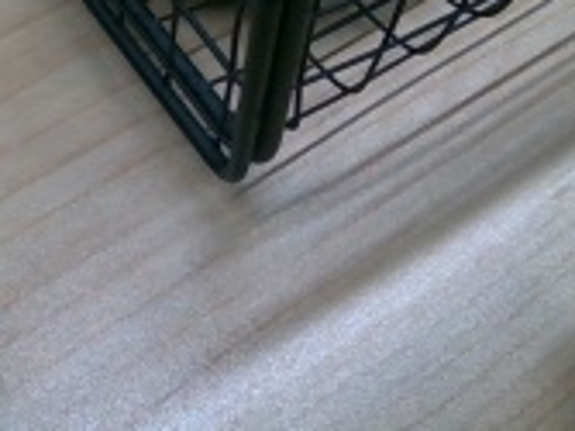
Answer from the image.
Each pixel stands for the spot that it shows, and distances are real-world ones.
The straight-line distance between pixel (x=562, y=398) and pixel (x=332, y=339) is 3 cm.
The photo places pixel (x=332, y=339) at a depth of 10 cm.
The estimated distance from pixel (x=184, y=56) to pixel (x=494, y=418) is 7 cm.
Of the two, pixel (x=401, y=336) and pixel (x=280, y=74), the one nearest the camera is pixel (x=280, y=74).
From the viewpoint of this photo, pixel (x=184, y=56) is 11 cm away.
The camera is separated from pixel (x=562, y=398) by 10 cm.
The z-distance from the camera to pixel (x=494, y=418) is 10 cm.
